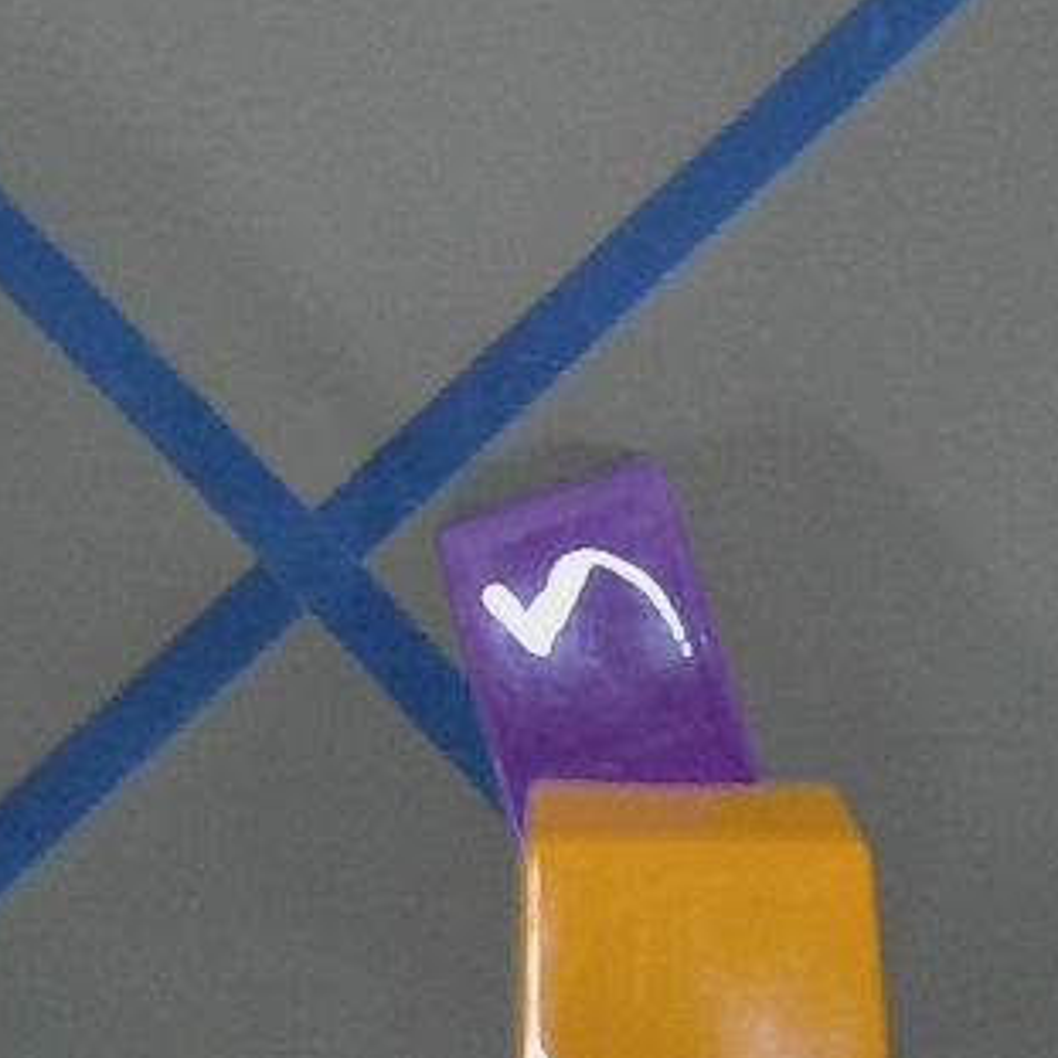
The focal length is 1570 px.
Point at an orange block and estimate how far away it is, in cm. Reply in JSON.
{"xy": [699, 920], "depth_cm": 13.9}
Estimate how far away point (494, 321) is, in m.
0.220
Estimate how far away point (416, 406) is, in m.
0.221
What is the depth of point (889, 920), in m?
0.221
